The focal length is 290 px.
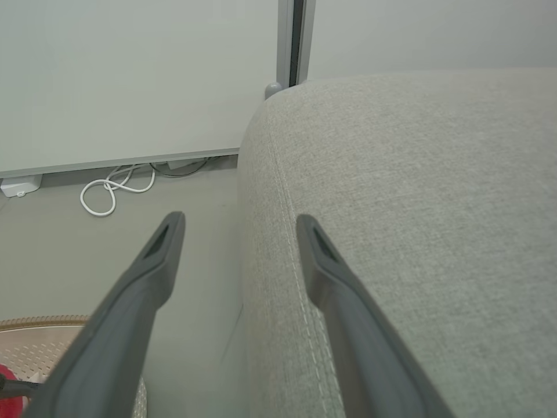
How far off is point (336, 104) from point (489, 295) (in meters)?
0.215

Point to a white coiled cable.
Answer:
(111, 191)

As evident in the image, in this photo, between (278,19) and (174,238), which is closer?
(174,238)

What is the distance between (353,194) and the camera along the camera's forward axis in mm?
199

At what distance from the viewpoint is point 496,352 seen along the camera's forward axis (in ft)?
0.409

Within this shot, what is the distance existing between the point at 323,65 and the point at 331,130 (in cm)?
45.0

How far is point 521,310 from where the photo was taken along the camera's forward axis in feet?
0.442

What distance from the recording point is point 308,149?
0.248m

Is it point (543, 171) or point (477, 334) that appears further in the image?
point (543, 171)

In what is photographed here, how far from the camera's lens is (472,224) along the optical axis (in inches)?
6.64

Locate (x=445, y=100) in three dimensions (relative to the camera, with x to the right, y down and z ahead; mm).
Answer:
(155, -101, 279)

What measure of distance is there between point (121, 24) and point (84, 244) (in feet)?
1.523

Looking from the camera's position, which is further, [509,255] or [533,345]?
[509,255]

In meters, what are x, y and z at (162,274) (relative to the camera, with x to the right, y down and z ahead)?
(-0.032, 0.018, 0.076)

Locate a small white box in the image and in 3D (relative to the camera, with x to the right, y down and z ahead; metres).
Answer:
(21, 185), at (-0.704, -0.065, 0.685)

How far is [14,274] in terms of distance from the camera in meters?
0.522

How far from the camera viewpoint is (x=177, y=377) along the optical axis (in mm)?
418

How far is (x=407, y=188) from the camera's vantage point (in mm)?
194

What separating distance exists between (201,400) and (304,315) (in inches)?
13.80
